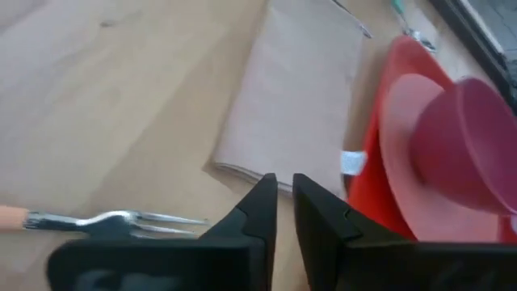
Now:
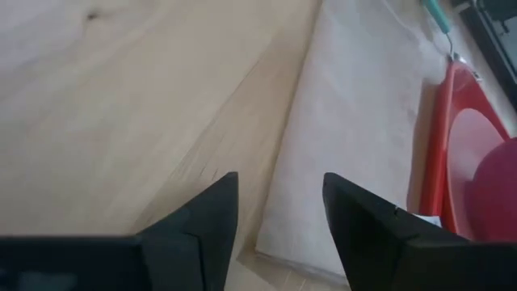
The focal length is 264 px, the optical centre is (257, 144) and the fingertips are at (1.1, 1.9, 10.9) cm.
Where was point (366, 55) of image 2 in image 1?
[308, 38]
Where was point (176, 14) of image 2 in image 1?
[158, 19]
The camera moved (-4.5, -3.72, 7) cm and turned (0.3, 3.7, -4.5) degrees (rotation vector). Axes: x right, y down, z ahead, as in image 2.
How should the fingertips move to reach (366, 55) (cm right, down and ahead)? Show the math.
Same point in image 1: (308, 38)
Lens distortion: small
Without the rotation = (308, 38) rotated by (-0.3, -3.7, 4.5) degrees = (298, 44)
Disparity in x = 298 - 366 = -68 px
Pixels from centre = 298 - 257 = 41 px
Depth = (focal length · move right - pixels from centre · move ahead) / disparity = (264 · (-4.5) - 41 · 7) / (-68) = (-1188 - 287) / (-68) = -1475 / (-68) = 21.7 cm
Right of the camera = (x - centre x) · depth / focal length = (366 - 257) · 21.7 / 264 = 9.0 cm
Down from the camera = (y - centre y) · depth / focal length = (55 - 144) · 21.7 / 264 = -7.3 cm
From the fingertips = (right, down, depth) - fingertips = (9.0, -7.3, 21.7) - (1.1, 1.9, 10.9) = (7.9, -9.2, 10.8) cm
Between the fingers? no
